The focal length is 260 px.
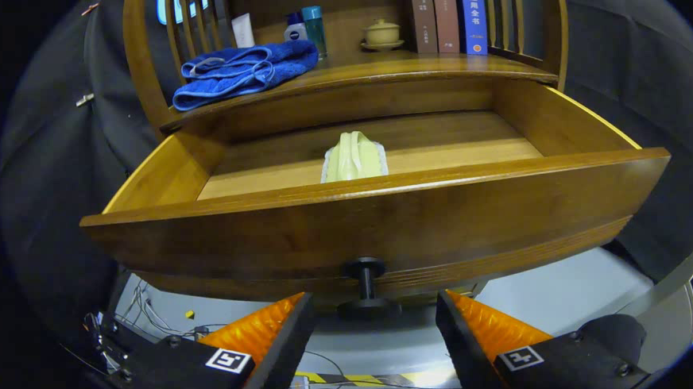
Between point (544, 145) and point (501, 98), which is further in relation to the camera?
point (501, 98)

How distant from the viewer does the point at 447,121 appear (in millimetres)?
369

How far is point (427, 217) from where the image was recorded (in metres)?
0.12

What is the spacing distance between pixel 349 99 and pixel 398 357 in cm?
77.0

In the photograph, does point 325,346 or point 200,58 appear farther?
point 325,346

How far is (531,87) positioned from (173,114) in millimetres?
493

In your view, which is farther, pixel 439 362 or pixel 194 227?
pixel 439 362

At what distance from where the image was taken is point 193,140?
32.8 cm

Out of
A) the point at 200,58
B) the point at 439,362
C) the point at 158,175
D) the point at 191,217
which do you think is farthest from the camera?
the point at 439,362

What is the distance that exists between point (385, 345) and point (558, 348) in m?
0.76

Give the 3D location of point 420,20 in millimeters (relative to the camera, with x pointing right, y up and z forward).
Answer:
(111, 334, 324)

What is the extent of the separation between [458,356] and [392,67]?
1.081 feet

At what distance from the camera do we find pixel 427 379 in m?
0.53

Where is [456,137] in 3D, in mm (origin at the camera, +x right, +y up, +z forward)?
(151, 92, 331)

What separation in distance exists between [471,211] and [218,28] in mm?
588

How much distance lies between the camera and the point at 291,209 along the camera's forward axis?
4.67 inches

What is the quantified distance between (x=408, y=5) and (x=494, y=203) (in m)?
0.47

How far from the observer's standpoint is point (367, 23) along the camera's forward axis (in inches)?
17.89

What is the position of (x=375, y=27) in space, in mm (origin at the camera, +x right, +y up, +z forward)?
(43, 360, 389)

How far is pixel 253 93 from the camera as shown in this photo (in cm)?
27.8

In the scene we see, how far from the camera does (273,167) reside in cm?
35.1

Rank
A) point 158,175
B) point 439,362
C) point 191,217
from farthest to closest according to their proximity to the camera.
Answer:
point 439,362 → point 158,175 → point 191,217

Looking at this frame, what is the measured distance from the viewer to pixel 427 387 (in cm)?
51.1
